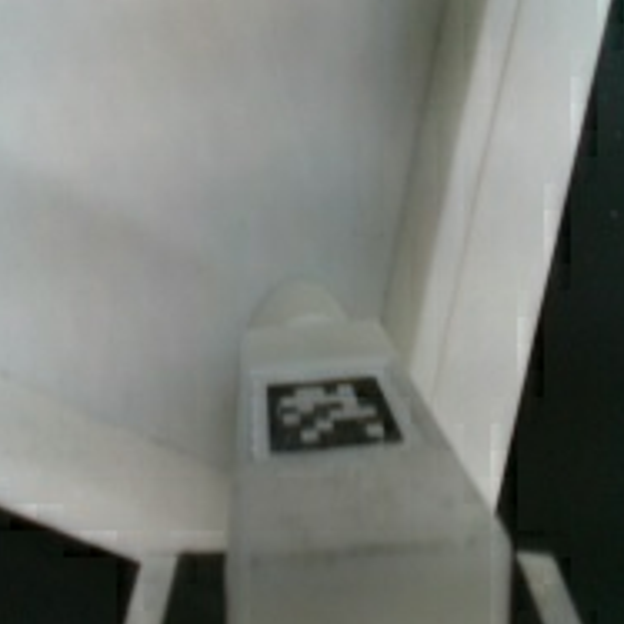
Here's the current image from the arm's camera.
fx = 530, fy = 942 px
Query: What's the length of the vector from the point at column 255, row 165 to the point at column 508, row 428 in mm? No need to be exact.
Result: 73
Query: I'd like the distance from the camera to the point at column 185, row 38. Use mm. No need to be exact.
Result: 132
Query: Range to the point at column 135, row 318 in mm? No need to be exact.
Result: 138
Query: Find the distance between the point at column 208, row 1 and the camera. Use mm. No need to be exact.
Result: 132
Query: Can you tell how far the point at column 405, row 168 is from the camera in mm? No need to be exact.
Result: 144
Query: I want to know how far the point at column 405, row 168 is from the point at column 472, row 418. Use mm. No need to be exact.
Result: 43
